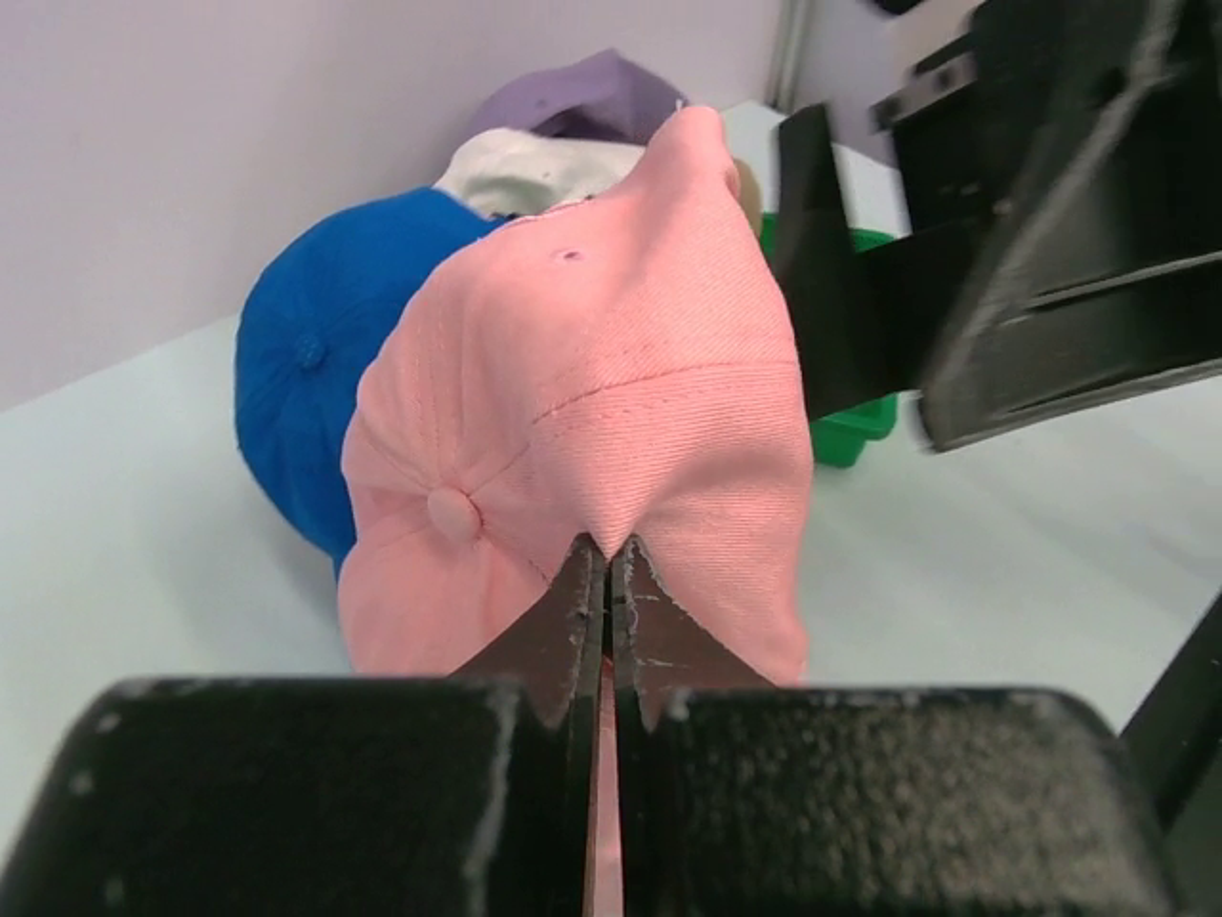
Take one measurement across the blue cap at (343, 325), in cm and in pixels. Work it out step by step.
True size ≈ 15.9 cm
Opposite edges: (267, 494), (403, 195)
Apparent size = √((403 − 267)² + (494 − 195)²) = 328 px
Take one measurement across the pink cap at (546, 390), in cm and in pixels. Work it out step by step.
True size ≈ 9.9 cm
Opposite edges: (359, 387), (800, 395)
Apparent size = √((800 − 359)² + (395 − 387)²) = 441 px
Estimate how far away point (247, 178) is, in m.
0.594
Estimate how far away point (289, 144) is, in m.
0.599
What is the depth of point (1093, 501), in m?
0.558
